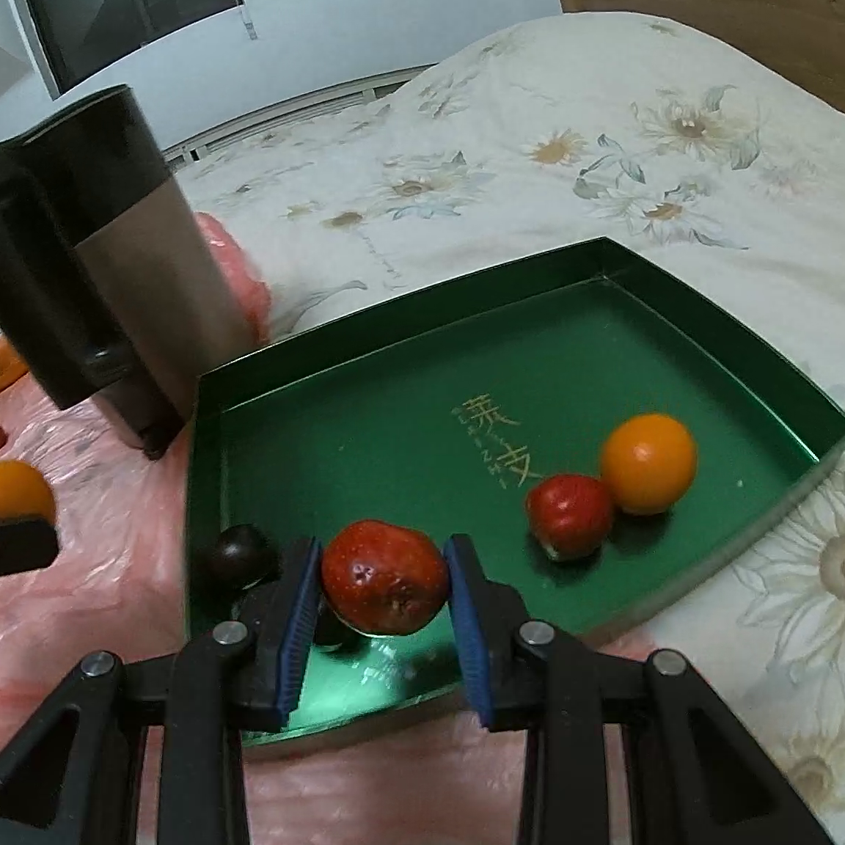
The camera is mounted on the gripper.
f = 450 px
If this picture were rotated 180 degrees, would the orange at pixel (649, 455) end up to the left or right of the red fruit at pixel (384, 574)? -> Left
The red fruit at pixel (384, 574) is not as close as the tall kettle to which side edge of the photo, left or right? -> Left
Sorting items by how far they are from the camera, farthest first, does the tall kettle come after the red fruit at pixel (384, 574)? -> No
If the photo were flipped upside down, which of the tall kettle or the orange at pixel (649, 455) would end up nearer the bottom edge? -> The tall kettle
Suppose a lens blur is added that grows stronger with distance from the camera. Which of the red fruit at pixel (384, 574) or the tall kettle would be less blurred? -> The red fruit
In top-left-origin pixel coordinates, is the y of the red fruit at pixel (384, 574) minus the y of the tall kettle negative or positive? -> Positive
